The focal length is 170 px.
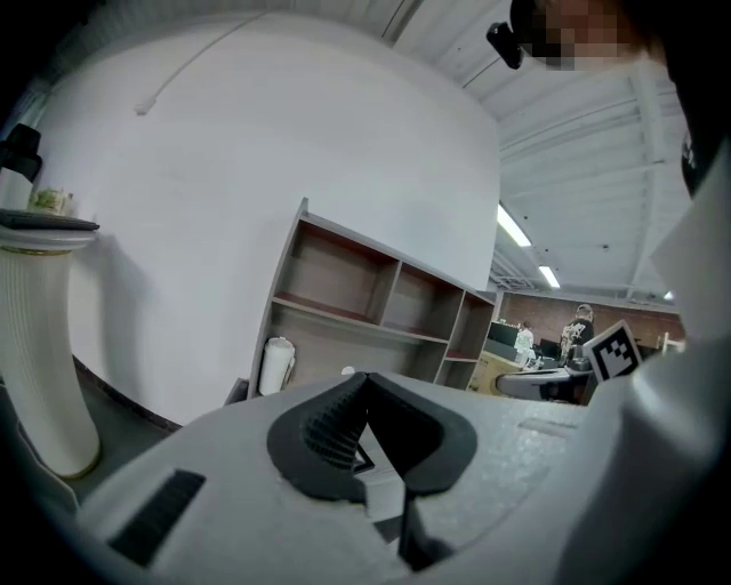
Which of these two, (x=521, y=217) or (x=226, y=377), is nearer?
(x=226, y=377)

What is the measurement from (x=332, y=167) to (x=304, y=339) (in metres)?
0.61

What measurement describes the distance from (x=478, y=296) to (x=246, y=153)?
1029mm

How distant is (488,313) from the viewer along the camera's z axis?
72.1cm

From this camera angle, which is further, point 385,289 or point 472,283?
point 472,283

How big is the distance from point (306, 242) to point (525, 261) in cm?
437.7

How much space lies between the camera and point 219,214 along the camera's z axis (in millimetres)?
423

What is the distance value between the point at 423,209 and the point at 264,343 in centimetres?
76.7

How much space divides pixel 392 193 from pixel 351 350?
2.028 feet

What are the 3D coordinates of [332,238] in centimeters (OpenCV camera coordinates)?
(-9.9, -15.6, 49.5)

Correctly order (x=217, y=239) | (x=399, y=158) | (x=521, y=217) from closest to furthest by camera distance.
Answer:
1. (x=217, y=239)
2. (x=399, y=158)
3. (x=521, y=217)

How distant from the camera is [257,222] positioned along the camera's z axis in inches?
18.51

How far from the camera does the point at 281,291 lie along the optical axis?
0.51m

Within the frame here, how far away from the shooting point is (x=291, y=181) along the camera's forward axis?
0.49 meters

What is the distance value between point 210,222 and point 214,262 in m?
0.13

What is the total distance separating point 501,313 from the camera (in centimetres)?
448.7

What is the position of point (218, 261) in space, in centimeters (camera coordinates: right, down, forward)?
(-46.0, -9.2, 43.9)

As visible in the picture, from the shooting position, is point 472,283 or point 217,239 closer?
point 217,239

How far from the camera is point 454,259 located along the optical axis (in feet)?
2.47

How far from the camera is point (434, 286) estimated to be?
0.72 meters

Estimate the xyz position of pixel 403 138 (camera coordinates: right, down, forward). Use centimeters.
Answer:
(16.6, -67.4, 61.0)

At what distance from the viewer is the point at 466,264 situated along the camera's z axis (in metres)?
0.79

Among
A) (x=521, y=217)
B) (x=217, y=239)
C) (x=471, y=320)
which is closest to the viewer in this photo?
(x=217, y=239)
